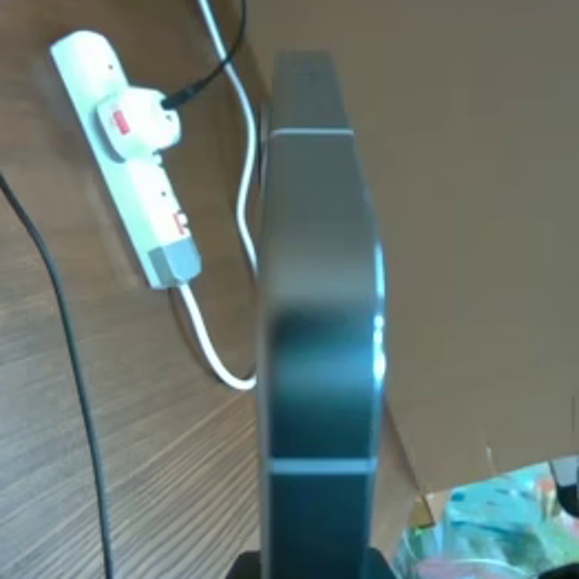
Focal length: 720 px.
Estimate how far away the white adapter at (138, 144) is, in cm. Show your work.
Actual size ≈ 20.1 cm
Opposite edges: (91, 32), (194, 274)
Apparent size = sqrt((194 - 91)^2 + (274 - 32)^2) = 263 px
Depth = focal length * actual size / apparent size = 720 * 20.1 / 263 = 55.0 cm
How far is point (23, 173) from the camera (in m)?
0.476
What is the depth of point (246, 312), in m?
0.699
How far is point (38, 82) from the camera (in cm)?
51.7
